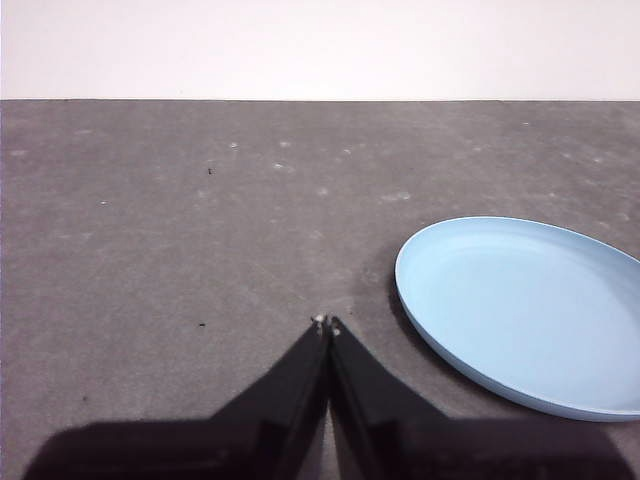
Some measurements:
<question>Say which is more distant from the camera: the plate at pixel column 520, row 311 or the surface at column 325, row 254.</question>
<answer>The surface at column 325, row 254 lies farther out.</answer>
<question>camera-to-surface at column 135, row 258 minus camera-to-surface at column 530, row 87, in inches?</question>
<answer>Around -19.1 in, I think.</answer>
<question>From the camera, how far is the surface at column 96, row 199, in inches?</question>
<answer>16.9 in from the camera.</answer>
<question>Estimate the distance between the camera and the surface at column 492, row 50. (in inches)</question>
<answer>30.9 in from the camera.</answer>
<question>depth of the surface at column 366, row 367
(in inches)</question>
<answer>It's roughly 3.9 in from the lens.</answer>
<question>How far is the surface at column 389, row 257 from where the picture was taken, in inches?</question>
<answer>Estimated at 15.0 in.</answer>
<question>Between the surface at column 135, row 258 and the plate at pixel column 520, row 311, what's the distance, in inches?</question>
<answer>approx 11.4 in</answer>
